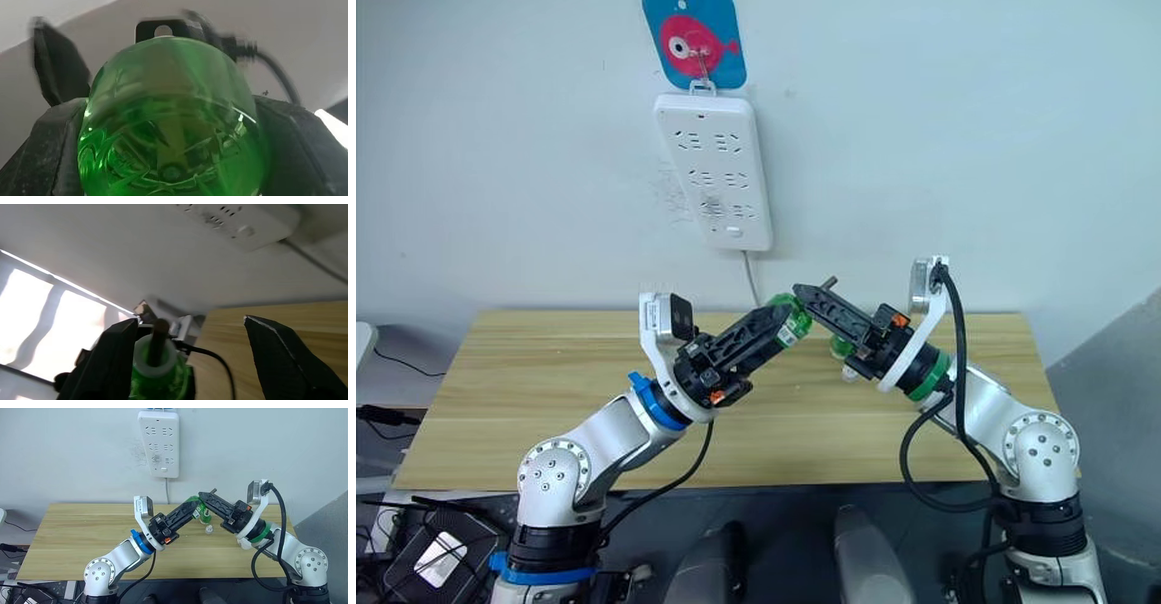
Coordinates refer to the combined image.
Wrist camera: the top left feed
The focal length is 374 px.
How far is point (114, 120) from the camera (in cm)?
8.0
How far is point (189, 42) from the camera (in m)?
0.10
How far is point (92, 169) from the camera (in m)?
0.09
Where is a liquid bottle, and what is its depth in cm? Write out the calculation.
Pixel: (166, 129)
Endpoints: (79, 133), (261, 133)
Apparent size = 261 - 79 = 182 px
Physical size ≈ 3.9 cm
Distance = focal length · physical size / apparent size = 374 · 3.9 / 182 = 8.0 cm
